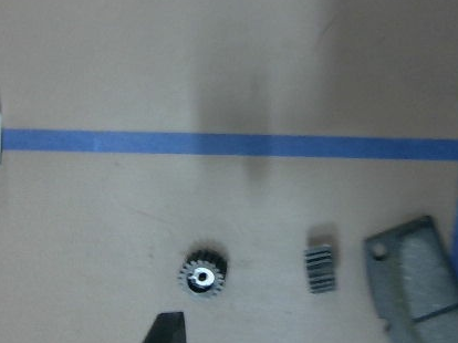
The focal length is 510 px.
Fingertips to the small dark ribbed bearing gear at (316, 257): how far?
Around 4.8 inches, I'd say.
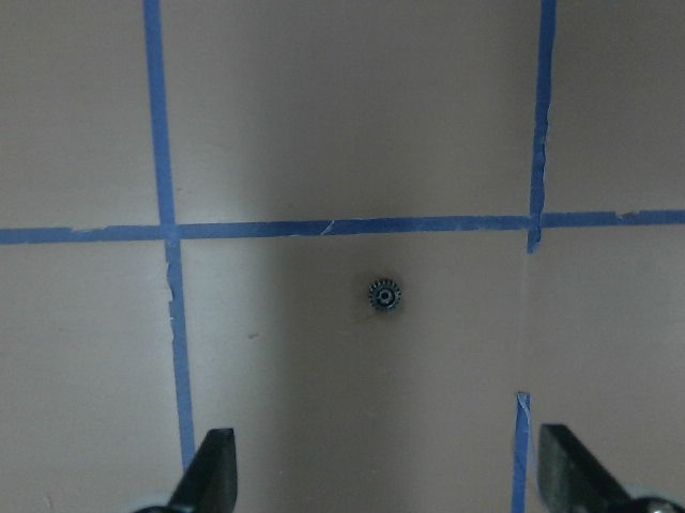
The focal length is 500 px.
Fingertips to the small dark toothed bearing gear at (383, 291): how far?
Around 7.0 inches, I'd say.
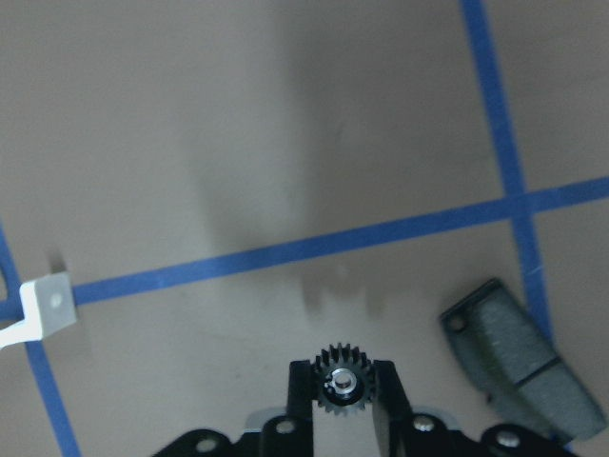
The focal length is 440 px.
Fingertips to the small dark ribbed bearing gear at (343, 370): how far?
Around 0.6 inches, I'd say.
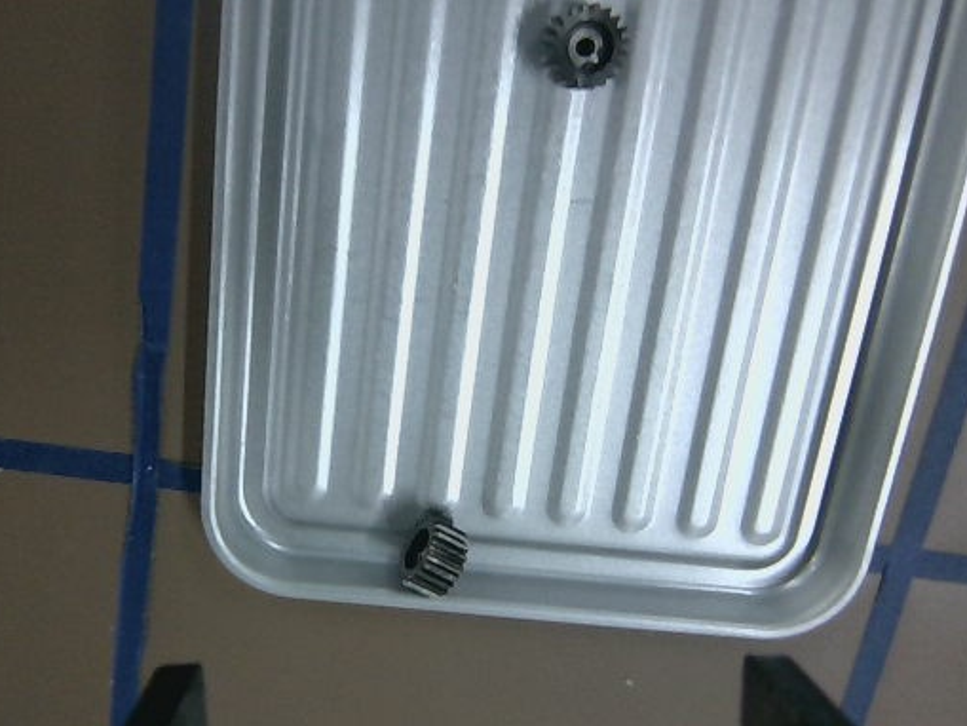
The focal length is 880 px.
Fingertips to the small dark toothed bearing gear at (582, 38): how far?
Around 6.2 inches, I'd say.
